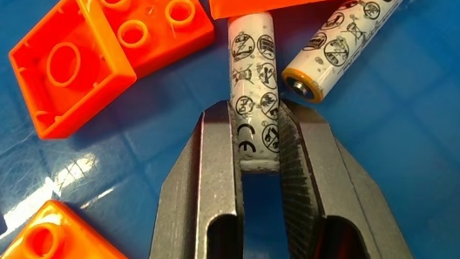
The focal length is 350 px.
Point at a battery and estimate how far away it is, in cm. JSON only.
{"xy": [340, 40], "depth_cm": 10.1}
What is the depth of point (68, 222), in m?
0.092
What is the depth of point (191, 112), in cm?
11.1
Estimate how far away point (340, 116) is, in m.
0.106
